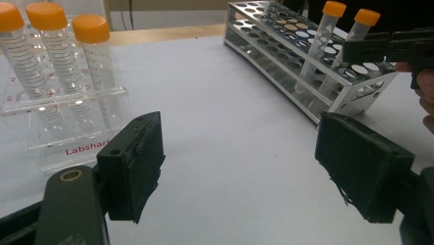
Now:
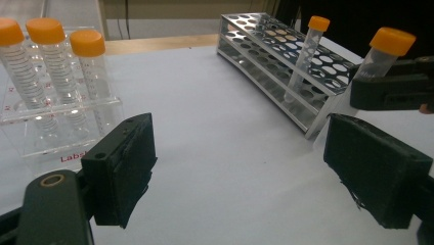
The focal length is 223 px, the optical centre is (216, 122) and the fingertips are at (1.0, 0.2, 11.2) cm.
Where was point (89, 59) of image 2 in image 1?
[93, 47]
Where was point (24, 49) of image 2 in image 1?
[25, 37]
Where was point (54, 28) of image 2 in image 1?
[56, 12]
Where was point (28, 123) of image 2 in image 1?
[31, 114]
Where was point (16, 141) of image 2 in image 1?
[20, 133]
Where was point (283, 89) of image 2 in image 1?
[293, 79]
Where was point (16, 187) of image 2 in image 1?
[22, 180]
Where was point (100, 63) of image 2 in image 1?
[105, 51]
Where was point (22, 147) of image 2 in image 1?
[25, 139]
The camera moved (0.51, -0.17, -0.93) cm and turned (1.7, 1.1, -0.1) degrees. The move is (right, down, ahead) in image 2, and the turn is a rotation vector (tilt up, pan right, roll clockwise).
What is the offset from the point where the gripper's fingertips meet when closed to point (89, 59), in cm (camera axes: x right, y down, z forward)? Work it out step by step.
Same point in image 1: (93, 47)
Lens distortion: small
With the camera's turn undone = (93, 47) rotated by (-1.7, -1.1, 0.1) degrees = (89, 53)
Disparity in y = 53 − 59 = -6 px, too small to triangulate
Depth by eye ≈ 15.4 cm
Right of the camera = (x − centre x) × depth ÷ focal length = (89 − 216) × 15.4 ÷ 223 = -8.8 cm
Down from the camera = (y − centre y) × depth ÷ focal length = (59 − 122) × 15.4 ÷ 223 = -4.4 cm
From the fingertips = (right, down, depth) − fingertips = (-8.8, -4.4, 15.4) − (1.0, 0.2, 11.2) = (-9.8, -4.6, 4.2) cm
Between the fingers? no
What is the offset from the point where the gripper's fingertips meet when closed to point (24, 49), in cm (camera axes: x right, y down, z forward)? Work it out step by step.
Same point in image 1: (25, 37)
Lens distortion: small
With the camera's turn undone = (25, 37) rotated by (-1.7, -1.1, 0.1) degrees = (20, 43)
Disparity in y = 43 − 49 = -6 px, too small to triangulate
Depth by eye ≈ 15.6 cm
Right of the camera ≈ -13.6 cm
Down from the camera ≈ -5.2 cm
From the fingertips = (right, down, depth) − fingertips = (-13.6, -5.2, 15.6) − (1.0, 0.2, 11.2) = (-14.6, -5.4, 4.4) cm
Between the fingers? no
